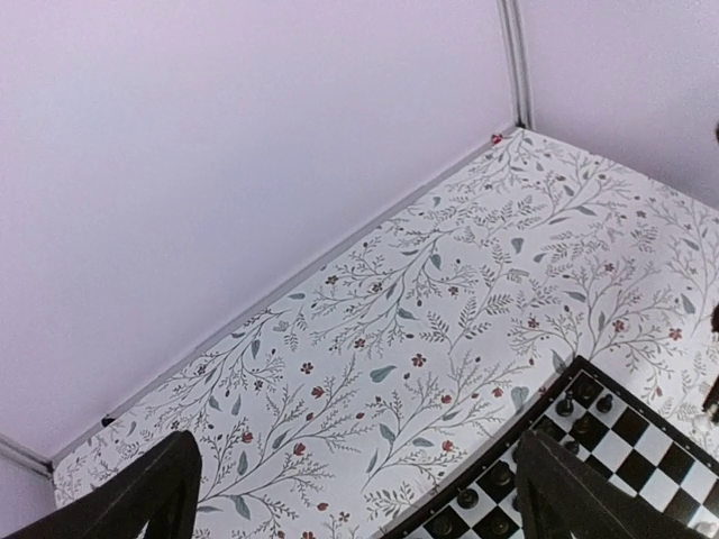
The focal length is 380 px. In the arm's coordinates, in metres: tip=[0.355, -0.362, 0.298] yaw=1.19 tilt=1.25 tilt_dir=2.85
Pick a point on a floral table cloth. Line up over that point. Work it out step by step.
Floral table cloth: pixel (335, 409)
Spot straight below the gripper: (444, 533)
Offset right in the picture: about -0.110 m
Offset up in the picture: about 0.151 m
Picture right, in the arm's axes = (cos(yaw), sin(yaw)) = (cos(1.19), sin(1.19)) = (0.372, 0.928)
Picture up, in the arm's axes = (-sin(yaw), cos(yaw)) = (-0.928, 0.372)
Move = offset right * picture right + offset up * picture up = -0.110 * (0.372, 0.928) + 0.151 * (-0.928, 0.372) = (-0.181, -0.046) m
Goal = tip + move = (0.355, -0.362) + (-0.181, -0.046) = (0.174, -0.408) m
Distance to move = sqrt((-0.181)^2 + (-0.046)^2) = 0.187 m
Lined up to begin with (within 0.02 m)? 0.187 >= 0.02, so no
